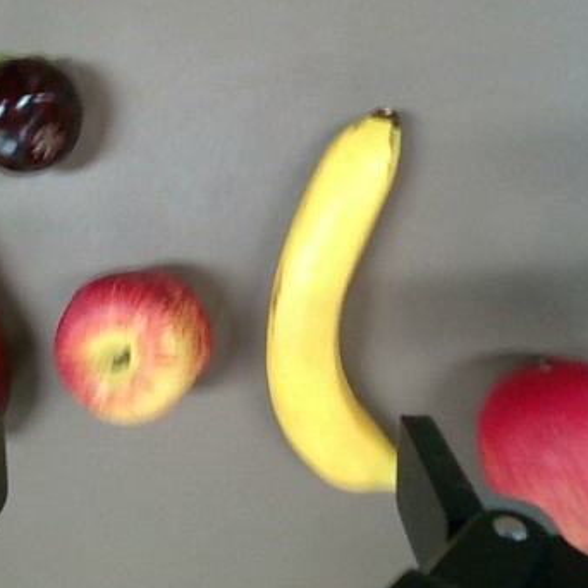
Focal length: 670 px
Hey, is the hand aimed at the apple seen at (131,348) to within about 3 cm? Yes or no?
No.
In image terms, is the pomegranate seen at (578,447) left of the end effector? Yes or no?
No.
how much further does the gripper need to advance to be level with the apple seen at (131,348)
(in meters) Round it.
Around 0.14 m.
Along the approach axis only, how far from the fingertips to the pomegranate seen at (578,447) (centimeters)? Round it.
Around 10 cm.
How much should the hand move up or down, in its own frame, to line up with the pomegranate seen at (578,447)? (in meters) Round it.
0.05 m down.
